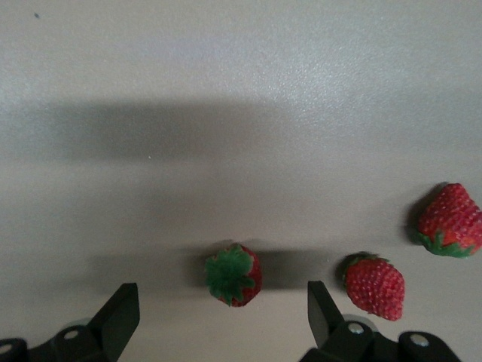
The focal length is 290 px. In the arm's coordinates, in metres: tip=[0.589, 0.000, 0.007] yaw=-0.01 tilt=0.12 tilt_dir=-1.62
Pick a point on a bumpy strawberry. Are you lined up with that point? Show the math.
Bumpy strawberry: pixel (373, 283)
Where the gripper would land: (223, 288)
Error right in the image ≈ 0.082 m
Error up in the image ≈ 0.007 m
Image right, in the arm's axes = (cos(yaw), sin(yaw)) = (cos(-0.01), sin(-0.01)) = (1.000, -0.010)
Image up, in the arm's axes = (-sin(yaw), cos(yaw)) = (0.010, 1.000)
Move = error right * image right + error up * image up = 0.082 * (1.000, -0.010) + 0.007 * (0.010, 1.000) = (0.082, 0.006) m
Goal = tip + move = (0.589, 0.000) + (0.082, 0.006) = (0.671, 0.006) m
Length of the move = sqrt(0.082^2 + 0.006^2) = 0.082 m
Lined up (within 0.02 m)? 0.082 >= 0.02, so no
